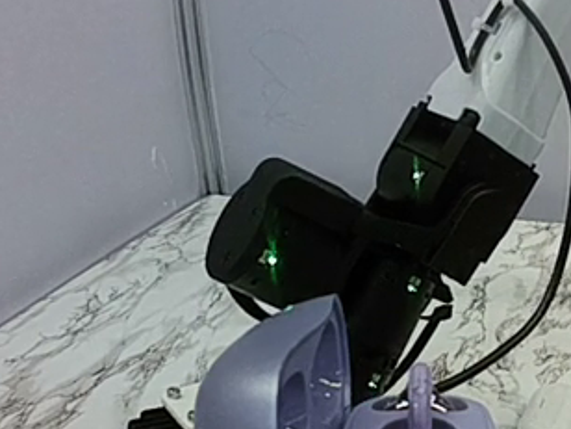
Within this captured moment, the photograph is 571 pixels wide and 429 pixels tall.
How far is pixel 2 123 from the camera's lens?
714mm

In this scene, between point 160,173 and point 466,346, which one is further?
point 160,173

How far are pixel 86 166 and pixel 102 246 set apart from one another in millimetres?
115

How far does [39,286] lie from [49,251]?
0.047m

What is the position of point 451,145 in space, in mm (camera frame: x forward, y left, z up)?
(307, -83, 35)

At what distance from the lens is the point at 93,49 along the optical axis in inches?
32.47

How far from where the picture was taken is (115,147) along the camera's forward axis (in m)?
0.880

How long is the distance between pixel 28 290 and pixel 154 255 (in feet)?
0.574

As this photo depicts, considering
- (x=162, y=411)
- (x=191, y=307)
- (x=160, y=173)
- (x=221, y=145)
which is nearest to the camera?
(x=162, y=411)

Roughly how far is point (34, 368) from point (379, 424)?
0.580m

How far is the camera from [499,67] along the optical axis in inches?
12.10

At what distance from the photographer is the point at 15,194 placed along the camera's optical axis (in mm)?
741

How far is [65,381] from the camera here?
22.36 inches

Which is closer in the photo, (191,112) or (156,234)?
(156,234)

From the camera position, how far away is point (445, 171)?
12.03 inches

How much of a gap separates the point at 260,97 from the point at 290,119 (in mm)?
61

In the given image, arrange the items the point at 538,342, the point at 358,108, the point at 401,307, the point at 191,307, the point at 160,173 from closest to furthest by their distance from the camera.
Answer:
the point at 401,307 → the point at 538,342 → the point at 191,307 → the point at 358,108 → the point at 160,173

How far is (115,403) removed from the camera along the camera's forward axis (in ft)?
1.735

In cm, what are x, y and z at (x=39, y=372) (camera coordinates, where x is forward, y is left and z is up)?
(58.9, 25.1, -15.5)

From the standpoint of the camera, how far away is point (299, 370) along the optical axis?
0.292 feet

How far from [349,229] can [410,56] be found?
1.814ft

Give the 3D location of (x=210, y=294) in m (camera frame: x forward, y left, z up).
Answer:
(0.691, 0.084, -0.087)

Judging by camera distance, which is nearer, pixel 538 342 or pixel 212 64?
pixel 538 342
